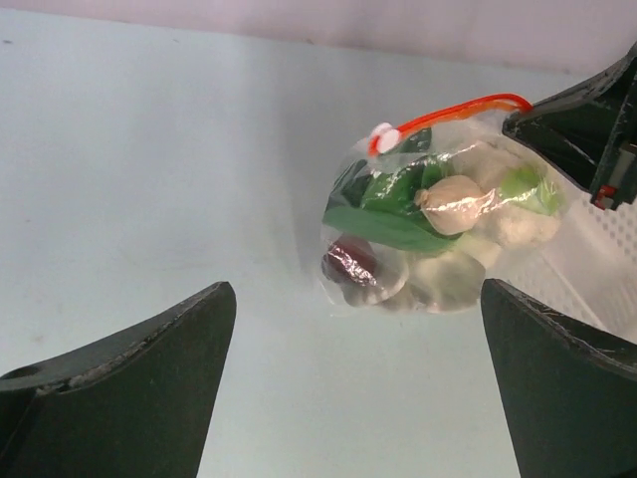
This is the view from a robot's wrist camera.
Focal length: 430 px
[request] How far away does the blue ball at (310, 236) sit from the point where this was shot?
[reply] Not in the image
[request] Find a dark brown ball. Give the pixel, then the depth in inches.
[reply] (349, 261), 15.1 inches
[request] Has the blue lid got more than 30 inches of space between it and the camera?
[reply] Blue lid not visible
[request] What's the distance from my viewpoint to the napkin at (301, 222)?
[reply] Not in this picture
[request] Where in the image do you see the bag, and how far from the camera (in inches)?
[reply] (434, 244), 13.5 inches
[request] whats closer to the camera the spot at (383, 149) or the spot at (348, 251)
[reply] The spot at (383, 149)
